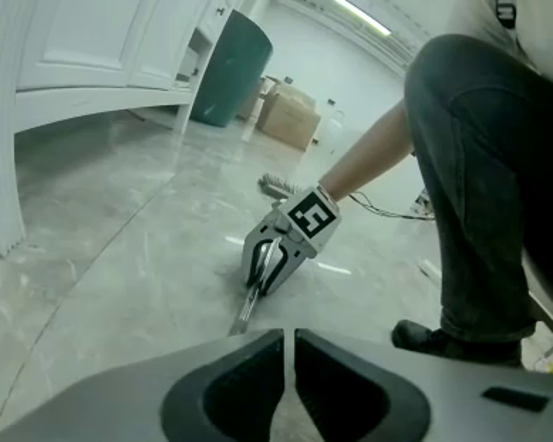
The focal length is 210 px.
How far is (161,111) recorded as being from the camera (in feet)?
4.09

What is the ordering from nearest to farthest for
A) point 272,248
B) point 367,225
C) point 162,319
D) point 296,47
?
point 162,319 → point 272,248 → point 367,225 → point 296,47

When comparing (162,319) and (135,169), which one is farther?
(135,169)

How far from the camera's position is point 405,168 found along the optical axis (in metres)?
2.23

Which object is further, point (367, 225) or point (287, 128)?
point (287, 128)

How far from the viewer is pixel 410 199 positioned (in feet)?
7.94

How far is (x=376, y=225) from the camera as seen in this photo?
1.10 m

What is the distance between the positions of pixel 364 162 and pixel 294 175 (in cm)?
89.0

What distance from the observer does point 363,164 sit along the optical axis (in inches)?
14.71

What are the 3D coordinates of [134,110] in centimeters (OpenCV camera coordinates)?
(-82.3, -63.5, 103.6)

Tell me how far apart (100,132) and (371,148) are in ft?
2.84

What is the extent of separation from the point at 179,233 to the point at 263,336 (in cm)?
36.3

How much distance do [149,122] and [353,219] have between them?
111.4cm

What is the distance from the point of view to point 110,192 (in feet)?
1.32

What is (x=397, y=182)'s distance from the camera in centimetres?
231.8

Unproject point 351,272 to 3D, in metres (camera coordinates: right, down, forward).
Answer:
(0.209, 0.143, 0.567)

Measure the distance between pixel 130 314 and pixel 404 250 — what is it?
3.541 ft

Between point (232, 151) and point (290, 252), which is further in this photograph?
point (232, 151)

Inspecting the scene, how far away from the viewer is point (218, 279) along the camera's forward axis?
0.36m

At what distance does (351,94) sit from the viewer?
14.335 ft

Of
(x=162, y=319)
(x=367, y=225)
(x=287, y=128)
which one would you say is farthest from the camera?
(x=287, y=128)

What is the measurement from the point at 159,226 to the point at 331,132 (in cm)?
512.3

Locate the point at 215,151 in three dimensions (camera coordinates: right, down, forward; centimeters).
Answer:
(-29.0, -32.9, 97.1)
